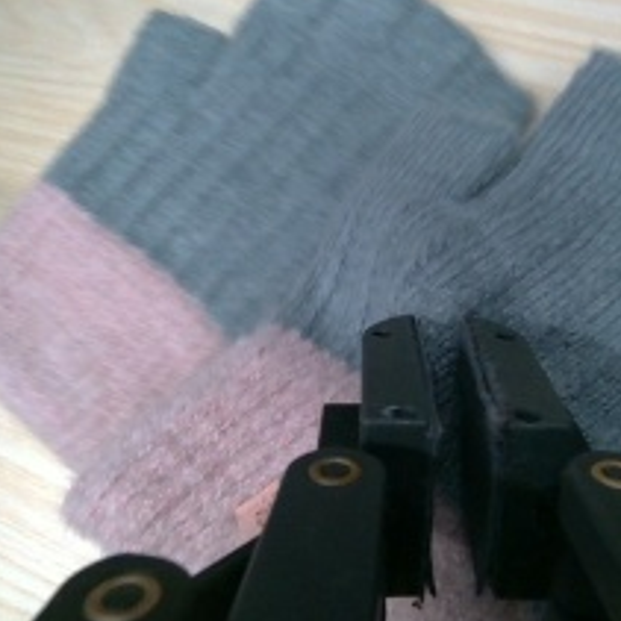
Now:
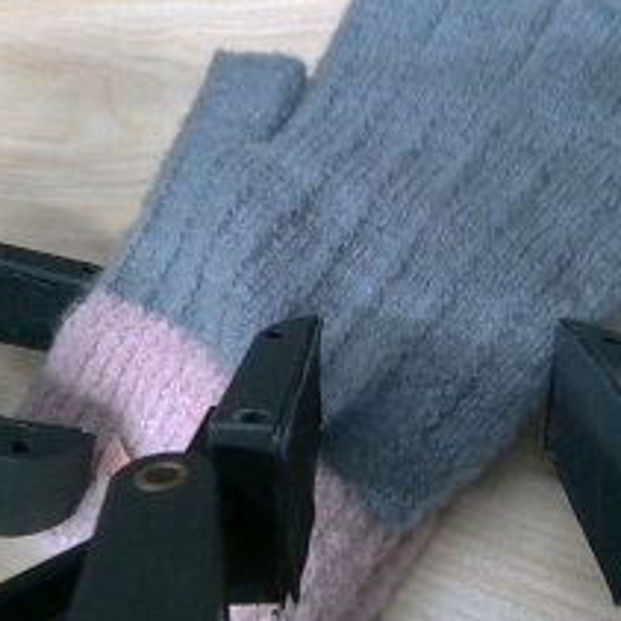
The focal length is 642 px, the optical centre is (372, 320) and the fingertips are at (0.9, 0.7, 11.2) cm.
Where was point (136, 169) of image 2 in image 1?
[26, 65]
